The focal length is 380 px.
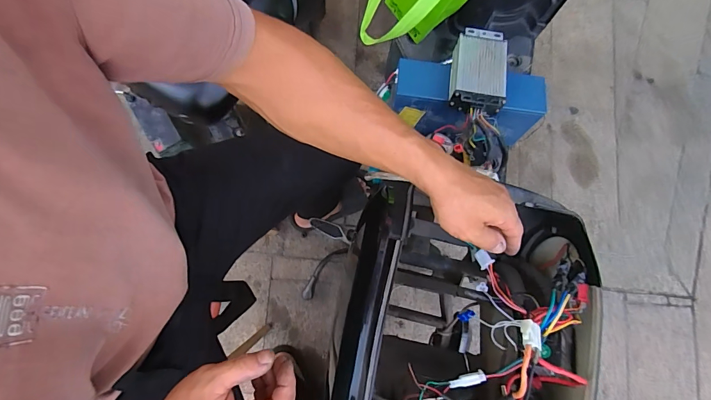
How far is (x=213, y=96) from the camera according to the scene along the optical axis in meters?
0.71

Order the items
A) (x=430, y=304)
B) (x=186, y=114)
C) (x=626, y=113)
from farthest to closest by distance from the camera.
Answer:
1. (x=626, y=113)
2. (x=430, y=304)
3. (x=186, y=114)

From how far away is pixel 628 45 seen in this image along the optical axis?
116.6 cm

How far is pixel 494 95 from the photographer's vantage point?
60.6 cm

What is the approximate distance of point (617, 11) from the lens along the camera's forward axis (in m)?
1.21

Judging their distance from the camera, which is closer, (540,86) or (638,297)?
(540,86)

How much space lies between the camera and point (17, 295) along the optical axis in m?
0.26

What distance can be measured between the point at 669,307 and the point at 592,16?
895mm

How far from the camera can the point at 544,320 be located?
391mm

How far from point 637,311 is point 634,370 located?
15.7 cm

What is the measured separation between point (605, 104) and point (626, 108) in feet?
0.24

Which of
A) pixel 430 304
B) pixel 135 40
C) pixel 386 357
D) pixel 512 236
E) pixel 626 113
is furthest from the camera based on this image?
pixel 626 113

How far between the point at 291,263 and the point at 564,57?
1.02 metres

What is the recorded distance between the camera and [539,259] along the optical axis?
58.7 centimetres

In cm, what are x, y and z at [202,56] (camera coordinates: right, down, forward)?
(-10.9, -10.2, 26.8)

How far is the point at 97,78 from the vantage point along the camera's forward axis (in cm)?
24.8

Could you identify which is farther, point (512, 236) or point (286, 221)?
point (286, 221)

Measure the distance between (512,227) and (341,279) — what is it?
0.72 m

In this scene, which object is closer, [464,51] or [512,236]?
[512,236]

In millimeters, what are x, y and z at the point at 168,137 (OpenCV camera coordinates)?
(-462, -155, 935)

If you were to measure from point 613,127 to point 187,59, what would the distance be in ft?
4.02

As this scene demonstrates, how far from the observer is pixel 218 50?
27.3 centimetres

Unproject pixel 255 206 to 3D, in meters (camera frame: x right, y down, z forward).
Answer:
(-0.138, 0.009, 0.523)
